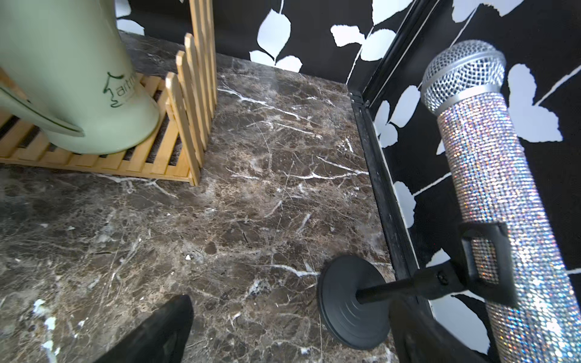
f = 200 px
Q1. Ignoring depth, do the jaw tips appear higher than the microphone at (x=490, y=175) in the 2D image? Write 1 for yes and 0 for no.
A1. 0.

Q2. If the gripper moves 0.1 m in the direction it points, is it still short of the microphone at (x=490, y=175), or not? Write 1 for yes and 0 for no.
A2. 0

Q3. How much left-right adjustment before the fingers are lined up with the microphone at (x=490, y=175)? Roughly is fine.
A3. Maybe 0.13 m right.

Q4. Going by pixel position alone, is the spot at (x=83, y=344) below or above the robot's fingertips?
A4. In the picture, the spot at (x=83, y=344) is below the robot's fingertips.

